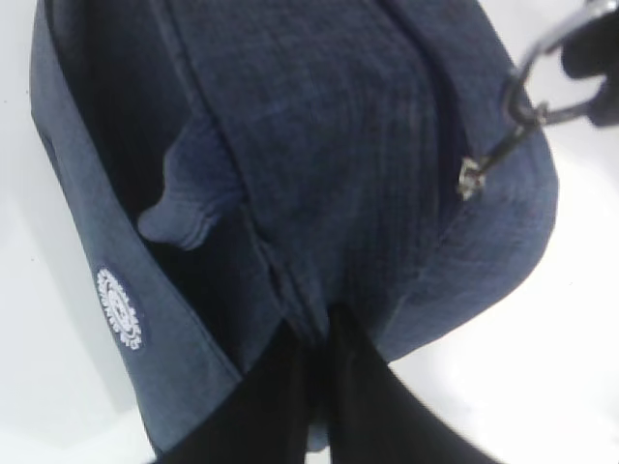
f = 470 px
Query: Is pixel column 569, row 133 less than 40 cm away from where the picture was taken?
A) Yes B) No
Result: A)
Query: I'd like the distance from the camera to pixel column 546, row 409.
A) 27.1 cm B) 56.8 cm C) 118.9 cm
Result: A)
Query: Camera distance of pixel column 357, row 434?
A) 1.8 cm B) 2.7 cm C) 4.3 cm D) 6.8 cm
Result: D)
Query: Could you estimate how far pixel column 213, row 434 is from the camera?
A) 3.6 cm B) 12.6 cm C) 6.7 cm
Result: C)
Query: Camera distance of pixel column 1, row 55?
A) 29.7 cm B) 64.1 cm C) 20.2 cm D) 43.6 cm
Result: C)
